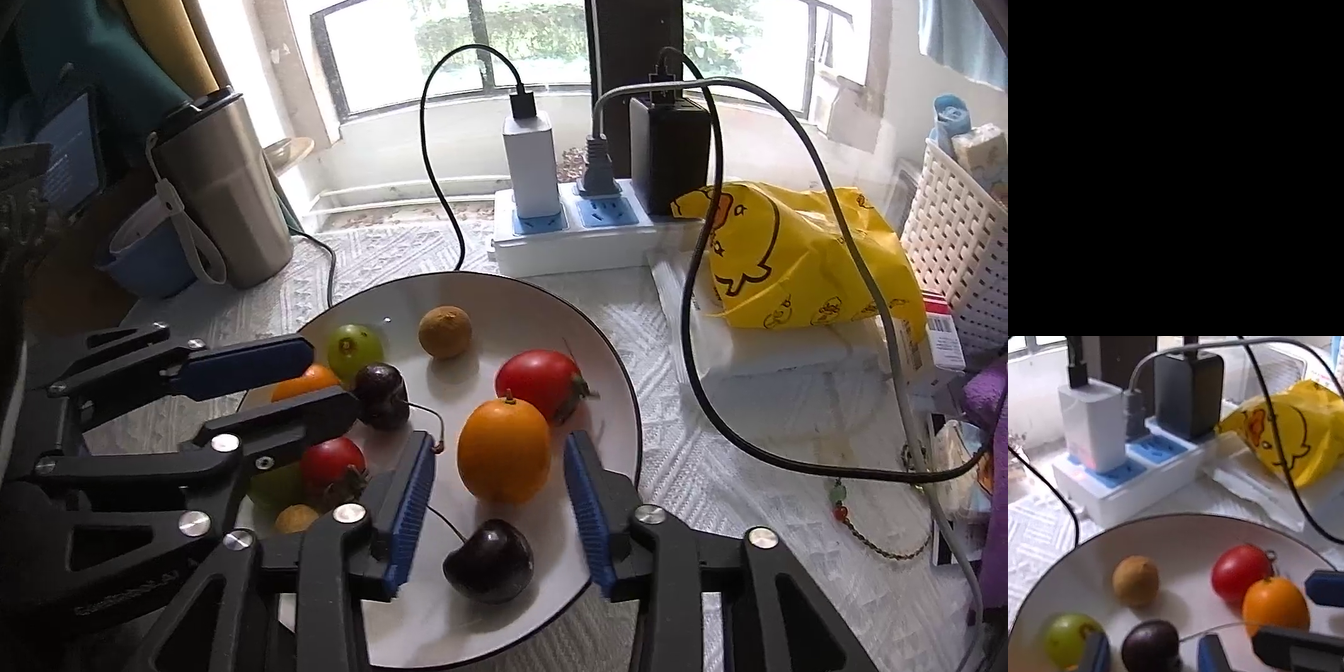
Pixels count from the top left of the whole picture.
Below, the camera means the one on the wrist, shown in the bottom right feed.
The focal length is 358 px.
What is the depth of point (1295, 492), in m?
0.20
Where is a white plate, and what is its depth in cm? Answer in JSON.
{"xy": [1060, 588], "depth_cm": 17.4}
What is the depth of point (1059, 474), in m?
0.26
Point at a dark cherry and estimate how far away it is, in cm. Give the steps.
Position in the image: (1151, 649)
Edges: (1121, 654), (1179, 648)
Size in the image = sqrt((1179 - 1121)^2 + (654 - 648)^2) = 58 px
Actual size: about 2.5 cm
Depth = focal length * actual size / size in the image = 358 * 2.5 / 58 = 15.4 cm
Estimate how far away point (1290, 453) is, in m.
0.23
